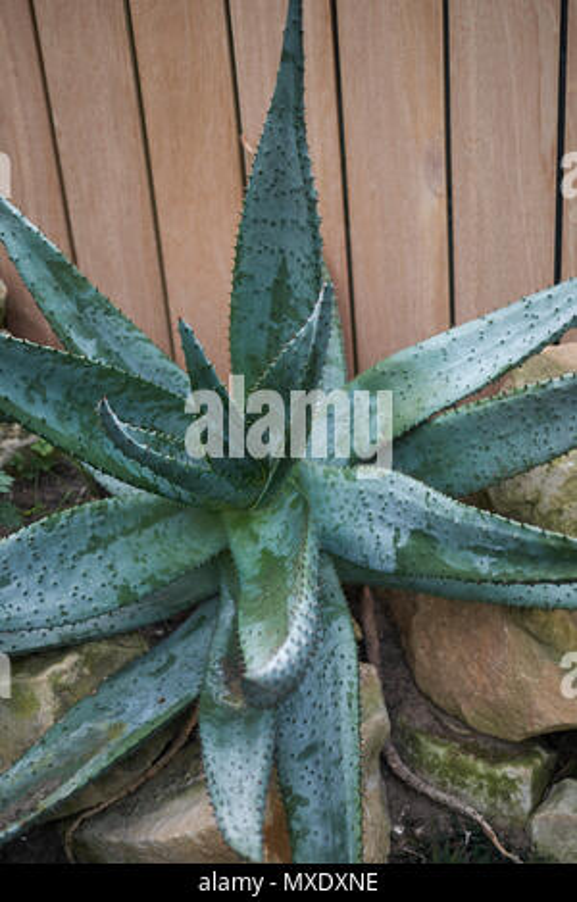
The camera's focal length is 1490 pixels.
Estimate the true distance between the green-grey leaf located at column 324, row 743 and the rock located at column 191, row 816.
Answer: 0.17 m.
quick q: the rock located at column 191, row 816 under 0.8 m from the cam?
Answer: No.
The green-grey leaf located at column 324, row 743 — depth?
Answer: 1.34 m.
